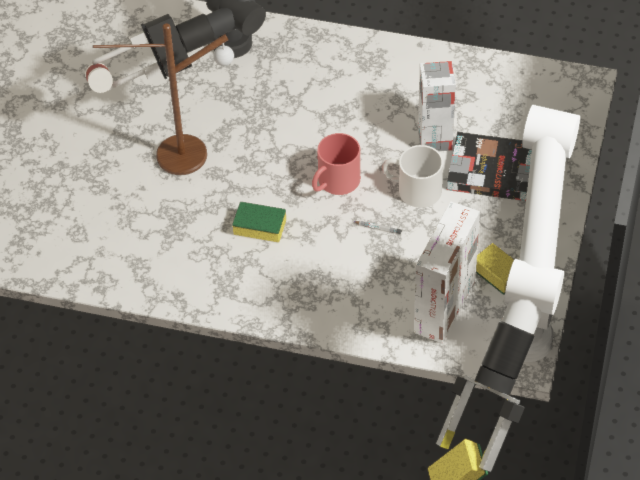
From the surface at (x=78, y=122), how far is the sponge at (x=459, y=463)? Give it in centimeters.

Approx. 134 centimeters

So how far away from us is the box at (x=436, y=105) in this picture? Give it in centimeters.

Approx. 389 centimeters

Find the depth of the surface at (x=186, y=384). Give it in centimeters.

Approx. 465 centimeters

